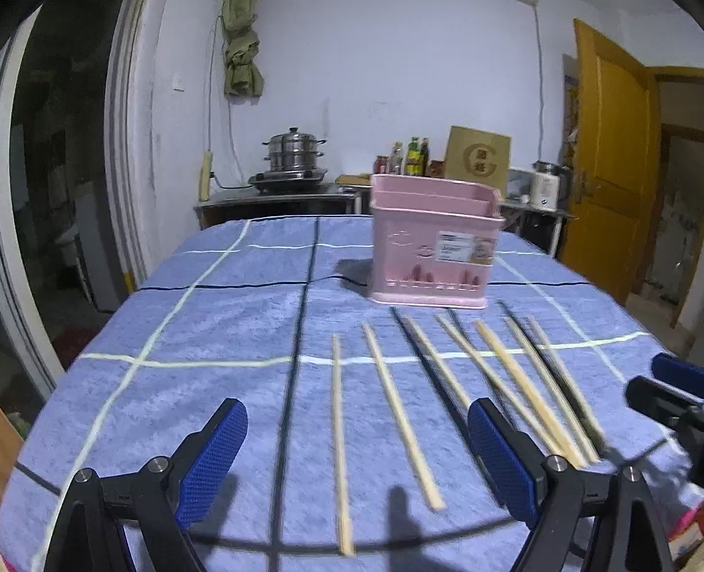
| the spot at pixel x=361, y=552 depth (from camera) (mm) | 105 |
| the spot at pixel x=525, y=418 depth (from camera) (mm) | 182 |
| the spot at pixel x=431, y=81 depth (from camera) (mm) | 1370 |
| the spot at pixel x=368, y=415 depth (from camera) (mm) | 194 |
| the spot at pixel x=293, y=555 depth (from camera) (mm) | 102 |
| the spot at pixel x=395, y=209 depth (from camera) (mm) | 298 |
